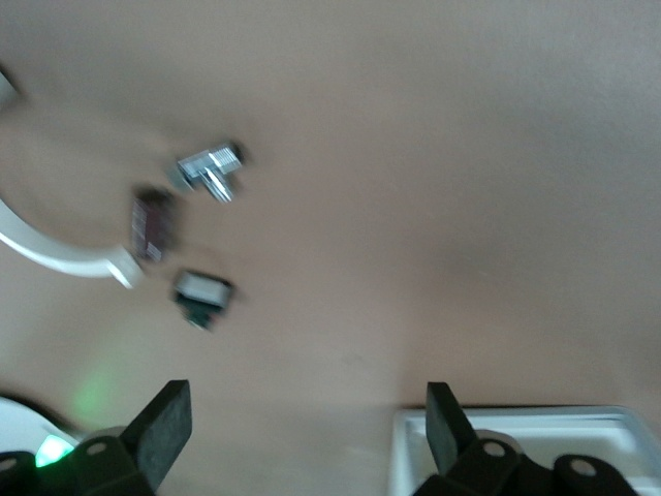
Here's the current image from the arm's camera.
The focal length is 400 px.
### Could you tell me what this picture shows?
A slightly blurry view from a gripper with two black fingers shows a few small objects, a curved white piece and a white tray on a plain beige-brown surface.

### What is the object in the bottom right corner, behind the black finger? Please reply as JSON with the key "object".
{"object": "white tray"}

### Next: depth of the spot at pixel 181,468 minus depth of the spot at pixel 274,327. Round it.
roughly 19 cm

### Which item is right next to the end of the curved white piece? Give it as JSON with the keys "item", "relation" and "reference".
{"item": "small dark reddish-brown block", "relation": "next to", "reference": "end of the curved white piece"}

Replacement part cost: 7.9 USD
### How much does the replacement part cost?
7.9 USD

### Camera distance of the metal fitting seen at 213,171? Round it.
roughly 31 cm

